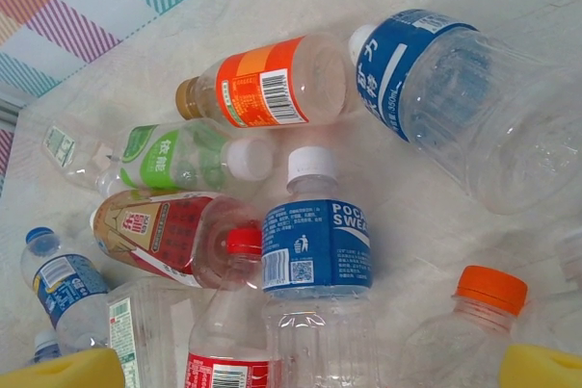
If a spotlight sweeping sideways lit the blue-labelled bottle at pixel (71, 290) first and then the white cap at pixel (313, 160), which way was it moving, left or right? -> right
To reach the white cap at pixel (313, 160) starting at the blue-labelled bottle at pixel (71, 290), which would be the wrong way to move in the image, right or left? -> left
Does the blue-labelled bottle at pixel (71, 290) fail to be farther from the camera than the white cap at pixel (313, 160)? -> no
